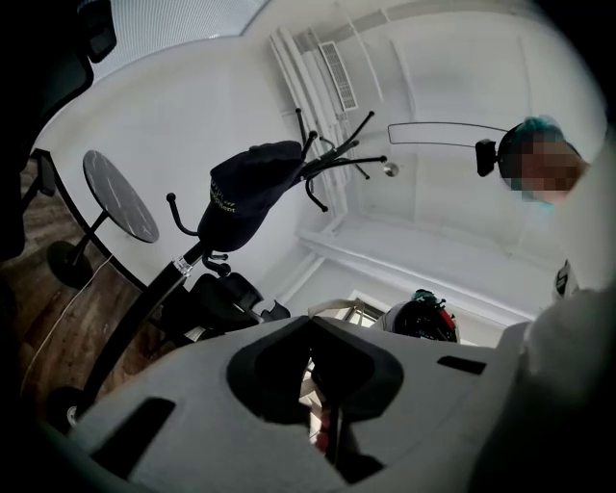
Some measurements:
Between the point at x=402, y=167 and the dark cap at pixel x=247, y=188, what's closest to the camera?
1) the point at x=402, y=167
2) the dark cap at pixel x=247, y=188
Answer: 2)
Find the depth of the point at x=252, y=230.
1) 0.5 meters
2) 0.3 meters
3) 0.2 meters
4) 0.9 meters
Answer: 2)
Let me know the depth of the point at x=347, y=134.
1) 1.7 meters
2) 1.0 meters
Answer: 1)
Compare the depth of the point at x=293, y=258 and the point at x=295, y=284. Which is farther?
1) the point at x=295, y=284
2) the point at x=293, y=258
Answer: 2)
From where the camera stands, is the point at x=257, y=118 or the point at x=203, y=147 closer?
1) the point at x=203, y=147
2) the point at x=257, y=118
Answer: 1)
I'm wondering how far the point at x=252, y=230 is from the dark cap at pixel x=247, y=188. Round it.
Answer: 0.1 meters
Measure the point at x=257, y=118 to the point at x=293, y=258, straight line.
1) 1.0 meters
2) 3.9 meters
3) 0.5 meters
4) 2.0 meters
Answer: 4)
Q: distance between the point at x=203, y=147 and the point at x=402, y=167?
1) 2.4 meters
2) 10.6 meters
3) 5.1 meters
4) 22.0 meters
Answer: 1)
